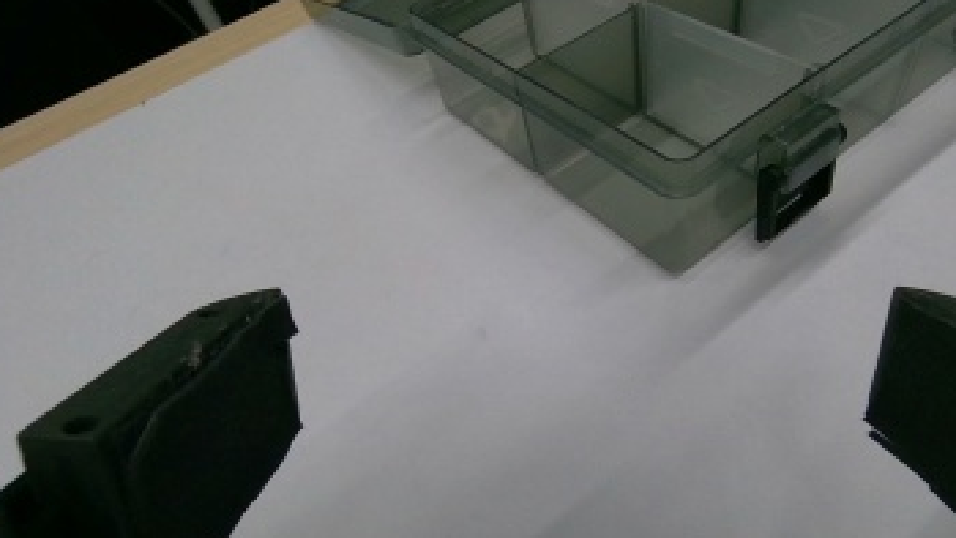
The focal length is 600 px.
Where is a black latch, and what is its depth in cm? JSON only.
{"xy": [798, 148], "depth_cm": 14.6}
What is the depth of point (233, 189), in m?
0.227
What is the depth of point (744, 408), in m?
0.141
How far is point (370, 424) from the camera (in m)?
0.155
